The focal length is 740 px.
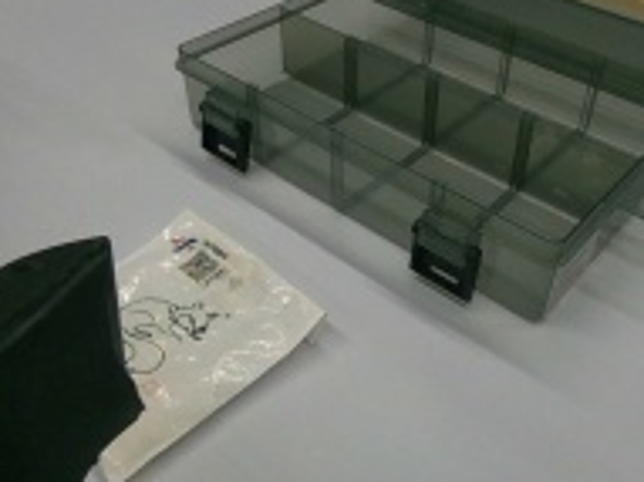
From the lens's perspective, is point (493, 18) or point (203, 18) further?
point (203, 18)

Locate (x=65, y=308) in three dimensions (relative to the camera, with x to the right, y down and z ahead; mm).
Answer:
(-25, 7, 75)

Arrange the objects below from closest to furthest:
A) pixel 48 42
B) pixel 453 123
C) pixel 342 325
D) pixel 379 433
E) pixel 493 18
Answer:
pixel 379 433 → pixel 342 325 → pixel 453 123 → pixel 493 18 → pixel 48 42

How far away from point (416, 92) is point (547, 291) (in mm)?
123

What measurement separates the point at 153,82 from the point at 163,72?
0.011 metres

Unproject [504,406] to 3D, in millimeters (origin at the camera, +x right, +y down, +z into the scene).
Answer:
(60, 54, 236)

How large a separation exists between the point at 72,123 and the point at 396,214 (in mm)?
173

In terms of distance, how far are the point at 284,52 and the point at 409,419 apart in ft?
0.707

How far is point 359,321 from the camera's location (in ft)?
0.868

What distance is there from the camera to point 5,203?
0.318 metres

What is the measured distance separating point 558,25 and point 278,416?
0.994 feet

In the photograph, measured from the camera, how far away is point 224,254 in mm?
277

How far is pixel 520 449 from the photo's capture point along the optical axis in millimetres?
224

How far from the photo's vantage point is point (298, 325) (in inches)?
9.96

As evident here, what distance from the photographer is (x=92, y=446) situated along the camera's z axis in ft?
0.266

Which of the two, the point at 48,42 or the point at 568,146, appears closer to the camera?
the point at 568,146

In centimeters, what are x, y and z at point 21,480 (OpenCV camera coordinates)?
(-2.7, 2.1, 7.0)

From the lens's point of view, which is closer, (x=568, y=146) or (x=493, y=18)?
(x=568, y=146)

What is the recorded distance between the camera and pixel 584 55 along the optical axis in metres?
0.328

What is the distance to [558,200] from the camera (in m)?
0.302

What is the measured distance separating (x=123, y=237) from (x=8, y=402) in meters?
0.240

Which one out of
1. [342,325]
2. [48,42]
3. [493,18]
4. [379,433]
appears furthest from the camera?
[48,42]

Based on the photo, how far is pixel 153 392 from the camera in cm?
23.6
